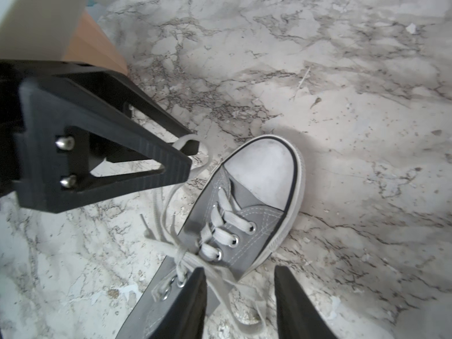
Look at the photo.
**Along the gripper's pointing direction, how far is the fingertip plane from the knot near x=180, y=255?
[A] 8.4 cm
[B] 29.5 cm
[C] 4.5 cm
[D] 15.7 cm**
C

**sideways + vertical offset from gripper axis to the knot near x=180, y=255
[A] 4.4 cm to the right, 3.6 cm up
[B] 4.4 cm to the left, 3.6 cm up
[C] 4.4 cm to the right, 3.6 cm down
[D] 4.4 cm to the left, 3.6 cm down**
D

